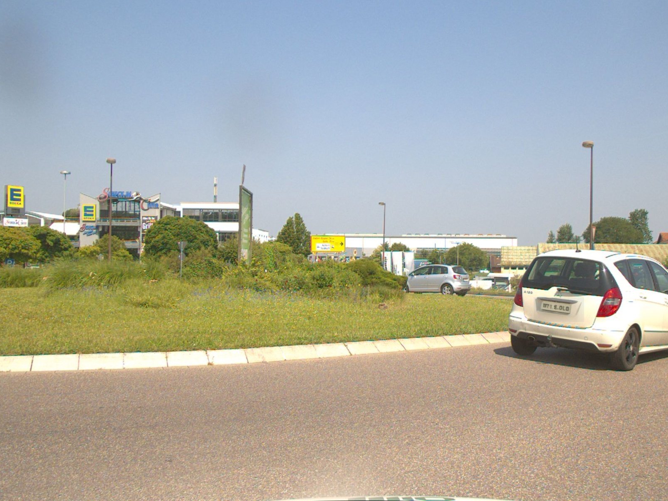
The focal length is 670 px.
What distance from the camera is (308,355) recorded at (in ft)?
30.6

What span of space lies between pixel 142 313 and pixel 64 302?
272 centimetres

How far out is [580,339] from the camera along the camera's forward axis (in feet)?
28.4

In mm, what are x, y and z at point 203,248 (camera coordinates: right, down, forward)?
(-10270, -169, 53660)

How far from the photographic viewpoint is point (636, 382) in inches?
317

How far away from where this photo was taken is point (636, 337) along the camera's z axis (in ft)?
29.8

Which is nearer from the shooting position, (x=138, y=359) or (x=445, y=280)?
(x=138, y=359)

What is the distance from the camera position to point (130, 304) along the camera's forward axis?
13.3 m

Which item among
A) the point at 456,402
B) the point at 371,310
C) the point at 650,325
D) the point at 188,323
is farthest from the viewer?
the point at 371,310

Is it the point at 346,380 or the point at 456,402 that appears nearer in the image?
the point at 456,402

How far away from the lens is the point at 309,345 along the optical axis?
949 cm

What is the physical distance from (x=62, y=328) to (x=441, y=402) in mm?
6214

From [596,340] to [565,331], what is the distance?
16.2 inches

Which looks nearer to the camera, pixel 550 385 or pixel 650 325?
pixel 550 385

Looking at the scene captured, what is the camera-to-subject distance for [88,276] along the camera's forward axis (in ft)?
51.9

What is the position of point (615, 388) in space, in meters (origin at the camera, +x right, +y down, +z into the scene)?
(3.22, 1.50, 7.56)

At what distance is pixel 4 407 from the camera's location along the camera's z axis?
6.30m

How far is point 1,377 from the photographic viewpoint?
7.61 metres

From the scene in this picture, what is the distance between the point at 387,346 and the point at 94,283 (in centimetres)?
825

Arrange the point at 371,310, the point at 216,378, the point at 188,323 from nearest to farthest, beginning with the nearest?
the point at 216,378 → the point at 188,323 → the point at 371,310

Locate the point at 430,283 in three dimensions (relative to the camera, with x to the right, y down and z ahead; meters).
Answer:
(4.94, 1.59, 34.23)

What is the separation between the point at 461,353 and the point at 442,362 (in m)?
1.01

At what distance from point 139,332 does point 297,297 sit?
5495mm
